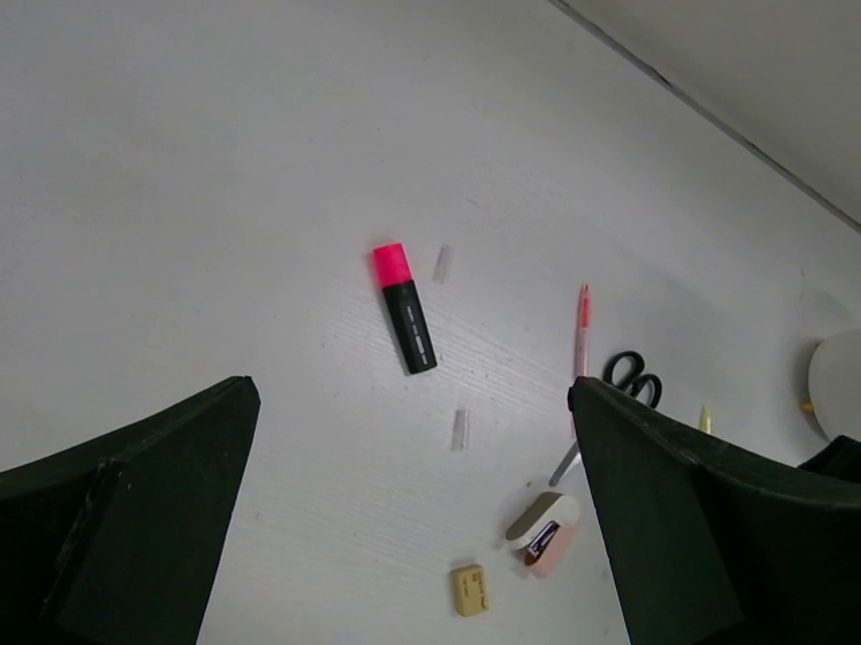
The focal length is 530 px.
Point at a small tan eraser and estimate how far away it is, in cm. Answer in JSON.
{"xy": [471, 597], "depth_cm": 39.4}
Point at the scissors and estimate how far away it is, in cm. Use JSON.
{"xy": [632, 383], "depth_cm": 50.1}
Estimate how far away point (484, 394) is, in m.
0.444
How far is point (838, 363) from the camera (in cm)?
56.4
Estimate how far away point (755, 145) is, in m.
0.669
